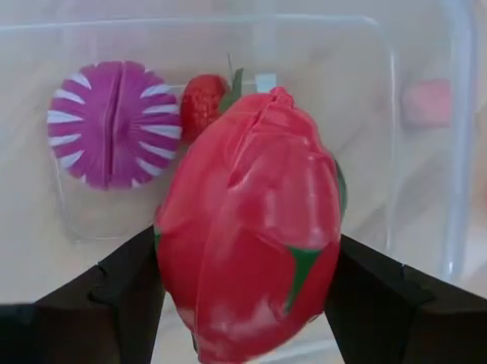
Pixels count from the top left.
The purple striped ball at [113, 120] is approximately 2.0 in in width.
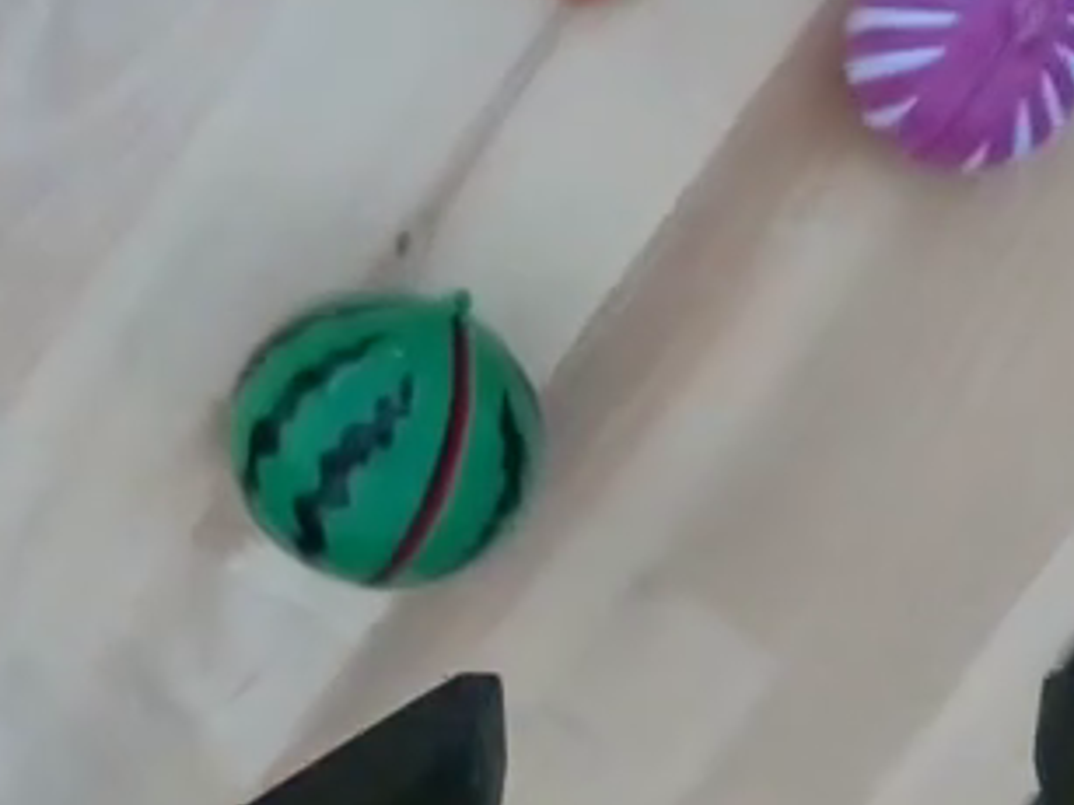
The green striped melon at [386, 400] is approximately 2.3 in in width.
